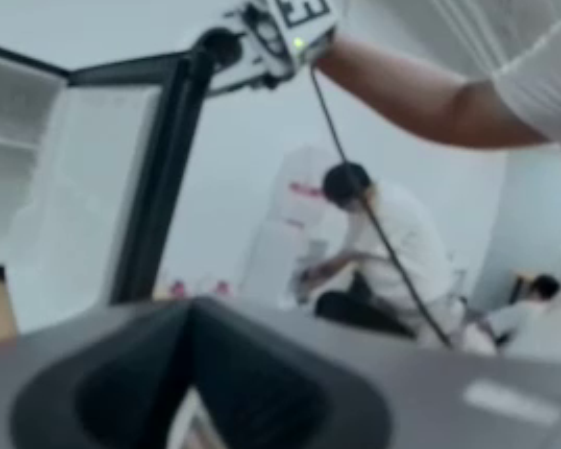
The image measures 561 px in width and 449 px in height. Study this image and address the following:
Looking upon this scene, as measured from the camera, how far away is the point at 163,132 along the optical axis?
0.234 m

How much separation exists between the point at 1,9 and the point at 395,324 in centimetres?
191.7

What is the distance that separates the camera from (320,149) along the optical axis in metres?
1.746

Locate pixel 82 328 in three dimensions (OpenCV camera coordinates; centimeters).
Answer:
(-5.1, 3.1, 7.6)

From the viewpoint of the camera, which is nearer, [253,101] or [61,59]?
[61,59]

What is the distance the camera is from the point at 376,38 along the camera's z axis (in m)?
2.095

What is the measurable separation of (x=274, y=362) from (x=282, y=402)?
0.43 inches

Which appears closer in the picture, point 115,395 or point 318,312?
point 115,395

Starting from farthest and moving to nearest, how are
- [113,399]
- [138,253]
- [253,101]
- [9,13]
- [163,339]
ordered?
[253,101] → [9,13] → [138,253] → [163,339] → [113,399]

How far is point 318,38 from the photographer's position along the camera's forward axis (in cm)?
29.1

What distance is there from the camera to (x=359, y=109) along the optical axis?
2128 mm

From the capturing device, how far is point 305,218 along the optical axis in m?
1.738

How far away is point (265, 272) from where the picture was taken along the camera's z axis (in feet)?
5.760

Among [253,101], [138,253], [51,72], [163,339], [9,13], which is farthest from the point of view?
[253,101]

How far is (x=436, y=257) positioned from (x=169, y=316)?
1.583 m

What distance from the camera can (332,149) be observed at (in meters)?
2.035

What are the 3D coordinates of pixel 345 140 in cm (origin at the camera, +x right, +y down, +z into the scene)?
(44.5, -53.8, 210.0)

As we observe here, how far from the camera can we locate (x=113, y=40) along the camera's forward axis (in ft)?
3.351

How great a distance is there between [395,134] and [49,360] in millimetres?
2703

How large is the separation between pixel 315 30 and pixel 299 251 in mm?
1457

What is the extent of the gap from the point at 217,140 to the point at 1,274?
3.812ft

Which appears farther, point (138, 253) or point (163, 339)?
point (138, 253)

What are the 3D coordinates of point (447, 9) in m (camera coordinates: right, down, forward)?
(1.380, -1.510, 2.027)
